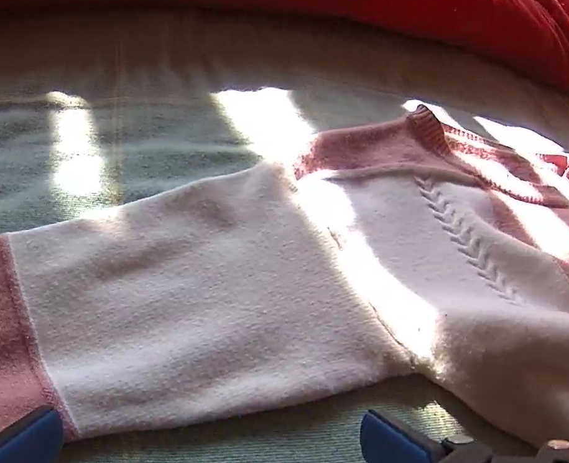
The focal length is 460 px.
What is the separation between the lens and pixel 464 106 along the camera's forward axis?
18.83 inches

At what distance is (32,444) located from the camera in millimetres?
99

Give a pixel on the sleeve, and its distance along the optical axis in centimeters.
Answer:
(31,317), 19.6 centimeters

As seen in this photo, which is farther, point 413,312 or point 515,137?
point 515,137

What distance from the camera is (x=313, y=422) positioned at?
0.20 metres

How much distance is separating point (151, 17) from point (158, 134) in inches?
7.32

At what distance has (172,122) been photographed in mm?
323

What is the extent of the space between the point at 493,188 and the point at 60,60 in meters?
0.38

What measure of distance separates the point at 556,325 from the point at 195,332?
0.20 metres

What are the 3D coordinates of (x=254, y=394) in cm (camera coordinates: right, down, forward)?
(-1.3, 7.5, 20.3)

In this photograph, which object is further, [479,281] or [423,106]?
[423,106]

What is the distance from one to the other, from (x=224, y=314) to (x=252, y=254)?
0.04 metres

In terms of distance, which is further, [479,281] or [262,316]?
[479,281]

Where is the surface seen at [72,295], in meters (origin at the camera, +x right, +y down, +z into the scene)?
(-0.105, 0.030, 0.211)

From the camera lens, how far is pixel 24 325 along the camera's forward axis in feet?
0.63

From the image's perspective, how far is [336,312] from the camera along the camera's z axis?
0.810 feet

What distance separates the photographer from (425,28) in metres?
0.53

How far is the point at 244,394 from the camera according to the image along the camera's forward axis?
7.97 inches
